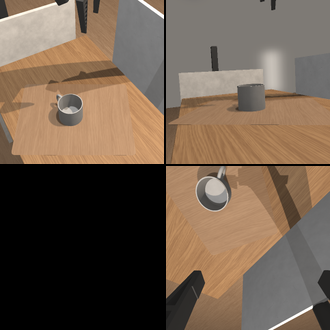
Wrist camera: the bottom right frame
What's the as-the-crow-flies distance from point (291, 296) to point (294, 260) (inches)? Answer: 8.0in
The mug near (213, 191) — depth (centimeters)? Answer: 37.5cm
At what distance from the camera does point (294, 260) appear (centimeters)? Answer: 61.7cm
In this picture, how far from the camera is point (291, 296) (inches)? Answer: 20.1in
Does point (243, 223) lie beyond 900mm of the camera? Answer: No
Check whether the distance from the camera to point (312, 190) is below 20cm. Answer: No
